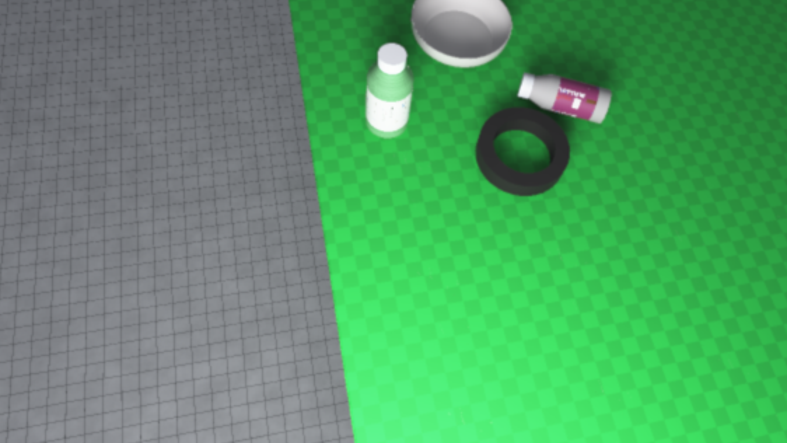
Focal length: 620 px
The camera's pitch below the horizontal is 64 deg.
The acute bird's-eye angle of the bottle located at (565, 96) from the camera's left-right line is 15 deg.
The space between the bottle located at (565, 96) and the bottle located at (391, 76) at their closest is 14.2 centimetres.
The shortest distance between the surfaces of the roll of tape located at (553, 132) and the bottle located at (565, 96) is 1.5 centimetres.
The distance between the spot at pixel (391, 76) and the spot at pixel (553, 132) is 21.8 centimetres.
